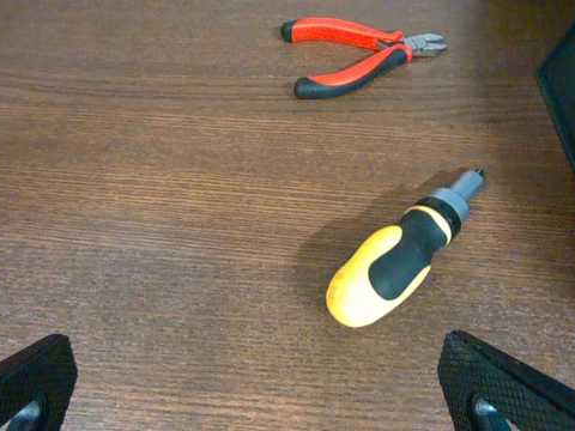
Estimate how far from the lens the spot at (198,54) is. Approximately 27.0 cm
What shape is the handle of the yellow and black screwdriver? Chunky and rounded
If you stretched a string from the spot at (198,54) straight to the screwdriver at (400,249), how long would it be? Approximately 19.7 cm
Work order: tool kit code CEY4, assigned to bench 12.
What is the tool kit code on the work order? The tool kit code is CEY4.
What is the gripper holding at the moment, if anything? Nothing
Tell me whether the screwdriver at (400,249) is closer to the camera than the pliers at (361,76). Yes
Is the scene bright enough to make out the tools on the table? Yes, it's well lit
